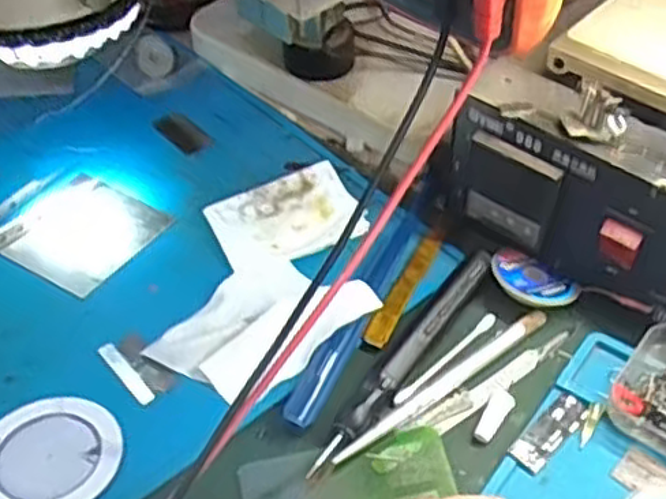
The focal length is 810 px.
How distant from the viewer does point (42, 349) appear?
384 millimetres

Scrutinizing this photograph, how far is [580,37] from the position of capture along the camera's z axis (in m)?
0.38

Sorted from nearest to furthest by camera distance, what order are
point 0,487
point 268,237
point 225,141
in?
1. point 0,487
2. point 268,237
3. point 225,141

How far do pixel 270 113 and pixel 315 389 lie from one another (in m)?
0.21

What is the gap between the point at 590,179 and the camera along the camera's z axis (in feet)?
1.17

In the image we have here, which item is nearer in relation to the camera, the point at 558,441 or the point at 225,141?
the point at 558,441

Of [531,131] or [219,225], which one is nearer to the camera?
[531,131]

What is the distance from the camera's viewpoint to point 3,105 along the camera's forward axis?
0.50m

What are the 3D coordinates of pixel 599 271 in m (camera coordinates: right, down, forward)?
(0.129, 0.011, 0.381)

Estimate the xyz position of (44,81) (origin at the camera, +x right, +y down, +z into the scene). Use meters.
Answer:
(-0.167, -0.098, 0.511)

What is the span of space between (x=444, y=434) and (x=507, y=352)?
5.5 cm

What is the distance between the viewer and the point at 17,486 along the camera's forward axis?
0.33 m

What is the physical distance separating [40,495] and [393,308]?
0.559ft

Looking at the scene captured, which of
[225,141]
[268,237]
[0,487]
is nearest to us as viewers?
[0,487]

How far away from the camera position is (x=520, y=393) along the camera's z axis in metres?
0.36

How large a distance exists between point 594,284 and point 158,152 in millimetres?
253

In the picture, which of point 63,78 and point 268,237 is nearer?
point 268,237

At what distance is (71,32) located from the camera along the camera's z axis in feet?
1.10

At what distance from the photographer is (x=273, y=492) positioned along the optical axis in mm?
334

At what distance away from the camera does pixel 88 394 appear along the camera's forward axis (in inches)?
14.59

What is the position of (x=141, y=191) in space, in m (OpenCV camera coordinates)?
(-0.101, -0.030, 0.458)

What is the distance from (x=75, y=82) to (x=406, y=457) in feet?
1.01

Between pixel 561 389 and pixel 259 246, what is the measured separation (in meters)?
0.17
